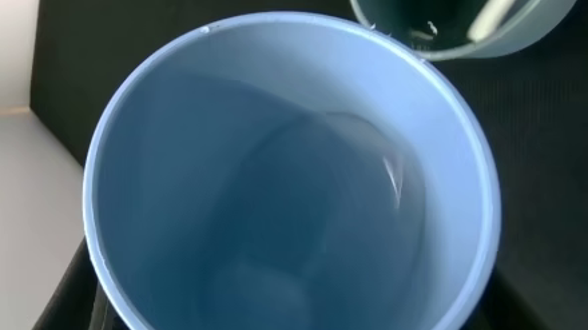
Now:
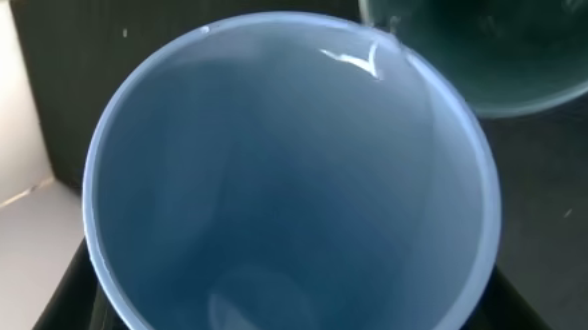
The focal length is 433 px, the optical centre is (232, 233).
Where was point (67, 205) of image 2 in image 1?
[34, 136]
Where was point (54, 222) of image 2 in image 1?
[16, 146]
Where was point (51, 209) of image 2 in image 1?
[17, 134]
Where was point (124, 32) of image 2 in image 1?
out of view
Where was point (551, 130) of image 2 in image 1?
hidden
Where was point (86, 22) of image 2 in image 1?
out of view
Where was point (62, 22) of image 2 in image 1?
out of view
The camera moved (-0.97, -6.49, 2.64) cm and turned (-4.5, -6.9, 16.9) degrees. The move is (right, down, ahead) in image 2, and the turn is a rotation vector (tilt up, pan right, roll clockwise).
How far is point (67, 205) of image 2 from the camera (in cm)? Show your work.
Match in image 1: (34, 136)
Lens distortion: small
Corrected for the turn = (34, 136) rotated by (4.5, 6.9, -16.9) degrees = (68, 159)
Parallax in y = 159 - 205 = -46 px
Pixels from centre = 159 - 233 = -74 px
Depth = (focal length × move down - pixels from centre × move ahead) / parallax = (433 × (-6.49) - (-74) × 2.64) / (-46) = (-2810.17 - (-195.36)) / (-46) = -2614.81 / (-46) = 56.8 cm
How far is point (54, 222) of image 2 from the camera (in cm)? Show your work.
Match in image 1: (16, 146)
Lens distortion: small
Corrected for the turn = (16, 146) rotated by (4.5, 6.9, -16.9) degrees = (55, 173)
Parallax in y = 173 - 222 = -49 px
Pixels from centre = 173 - 233 = -60 px
Depth = (focal length × move down - pixels from centre × move ahead) / parallax = (433 × (-6.49) - (-60) × 2.64) / (-49) = (-2810.17 - (-158.4)) / (-49) = -2651.77 / (-49) = 54.1 cm
